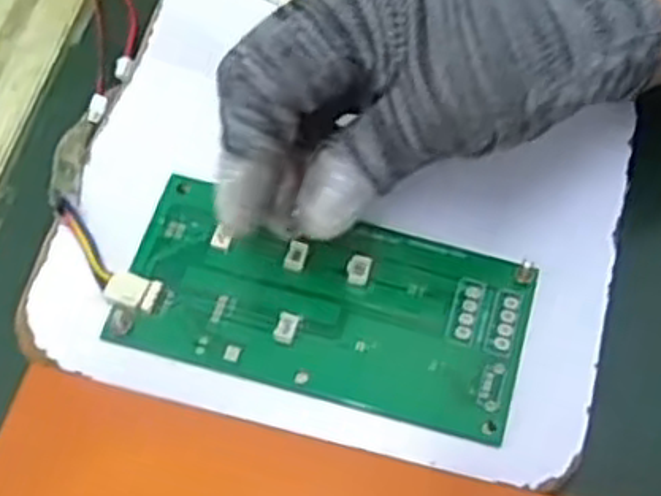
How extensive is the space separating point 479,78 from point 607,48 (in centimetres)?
4.8

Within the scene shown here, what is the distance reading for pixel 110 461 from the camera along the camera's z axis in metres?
0.309

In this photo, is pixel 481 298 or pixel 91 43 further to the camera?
pixel 91 43

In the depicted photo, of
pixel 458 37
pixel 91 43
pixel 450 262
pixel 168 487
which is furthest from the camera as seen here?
pixel 91 43

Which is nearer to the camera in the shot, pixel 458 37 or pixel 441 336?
pixel 458 37

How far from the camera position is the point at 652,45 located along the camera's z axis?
297 millimetres

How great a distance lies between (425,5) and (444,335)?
11.2 centimetres

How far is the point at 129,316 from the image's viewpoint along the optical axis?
0.327 m

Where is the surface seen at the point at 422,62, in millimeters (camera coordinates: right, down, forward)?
(27, -54, 279)

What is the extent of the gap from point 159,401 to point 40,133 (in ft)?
0.422

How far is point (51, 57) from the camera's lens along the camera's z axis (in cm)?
40.2

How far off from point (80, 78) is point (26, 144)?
3.4 centimetres

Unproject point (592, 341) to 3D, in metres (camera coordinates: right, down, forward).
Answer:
(0.089, 0.032, 0.326)

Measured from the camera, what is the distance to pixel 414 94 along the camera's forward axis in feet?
0.926

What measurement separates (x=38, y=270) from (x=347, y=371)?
11.1cm

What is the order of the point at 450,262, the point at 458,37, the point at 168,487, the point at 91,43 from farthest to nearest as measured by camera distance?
the point at 91,43
the point at 450,262
the point at 168,487
the point at 458,37

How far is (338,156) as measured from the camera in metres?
0.296

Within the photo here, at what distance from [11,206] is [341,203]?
143 millimetres

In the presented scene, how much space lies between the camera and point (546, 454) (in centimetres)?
30.9

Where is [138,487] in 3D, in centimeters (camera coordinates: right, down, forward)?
(-5.8, 7.2, 30.4)

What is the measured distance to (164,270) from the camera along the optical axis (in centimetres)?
33.7

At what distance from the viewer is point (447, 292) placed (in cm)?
33.2

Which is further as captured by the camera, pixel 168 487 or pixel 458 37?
pixel 168 487
